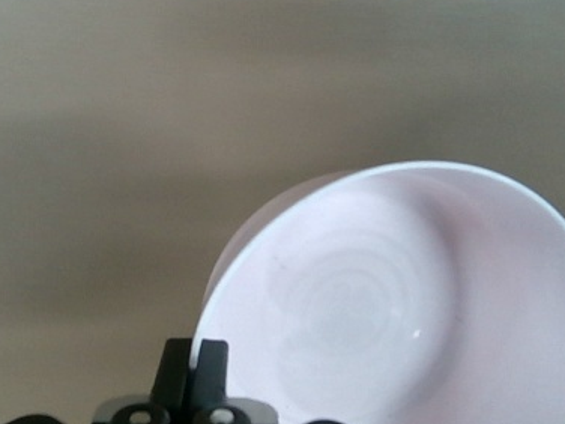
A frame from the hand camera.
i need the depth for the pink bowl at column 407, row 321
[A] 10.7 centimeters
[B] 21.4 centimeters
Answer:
[B] 21.4 centimeters
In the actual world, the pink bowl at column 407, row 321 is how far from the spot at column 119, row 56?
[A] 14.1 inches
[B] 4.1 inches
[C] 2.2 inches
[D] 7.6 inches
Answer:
[D] 7.6 inches
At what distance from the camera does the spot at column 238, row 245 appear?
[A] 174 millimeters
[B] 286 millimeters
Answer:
[A] 174 millimeters
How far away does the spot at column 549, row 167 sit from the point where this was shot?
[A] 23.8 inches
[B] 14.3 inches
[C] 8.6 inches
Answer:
[B] 14.3 inches
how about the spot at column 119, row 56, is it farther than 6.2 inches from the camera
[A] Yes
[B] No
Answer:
[A] Yes
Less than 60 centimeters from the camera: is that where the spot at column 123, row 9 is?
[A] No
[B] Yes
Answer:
[B] Yes
